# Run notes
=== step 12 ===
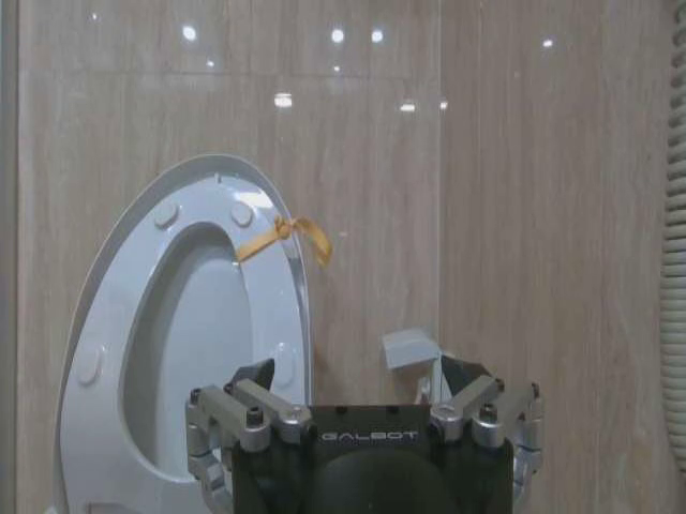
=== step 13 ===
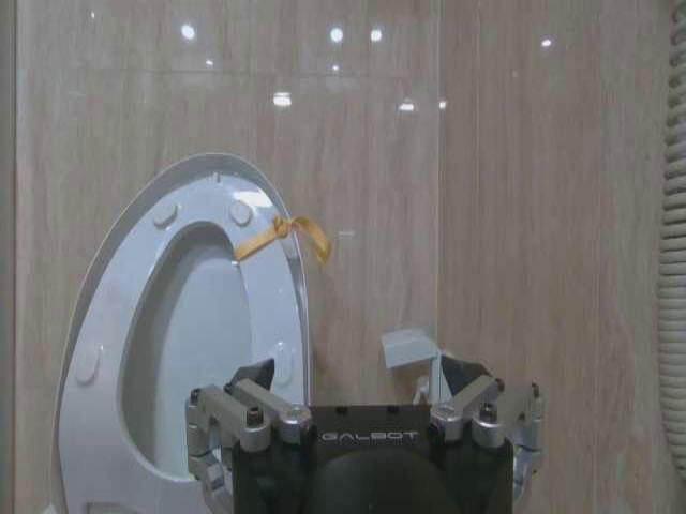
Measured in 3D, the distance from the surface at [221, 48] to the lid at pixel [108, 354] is 24.0in.
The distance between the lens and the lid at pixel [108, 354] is 20.8in.
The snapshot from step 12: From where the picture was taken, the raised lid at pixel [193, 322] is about 23.6in away.
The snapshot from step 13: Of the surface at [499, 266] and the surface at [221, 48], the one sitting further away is the surface at [221, 48].
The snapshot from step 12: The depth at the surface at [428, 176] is 33.4in.
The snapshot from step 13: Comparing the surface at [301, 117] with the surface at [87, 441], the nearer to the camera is the surface at [87, 441].
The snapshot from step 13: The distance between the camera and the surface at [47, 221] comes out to 32.7in.
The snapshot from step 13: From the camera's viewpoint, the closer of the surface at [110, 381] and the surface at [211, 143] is the surface at [110, 381].
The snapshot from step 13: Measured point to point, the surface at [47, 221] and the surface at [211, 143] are 16.3in apart.
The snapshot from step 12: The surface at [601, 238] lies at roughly 12.0in from the camera.
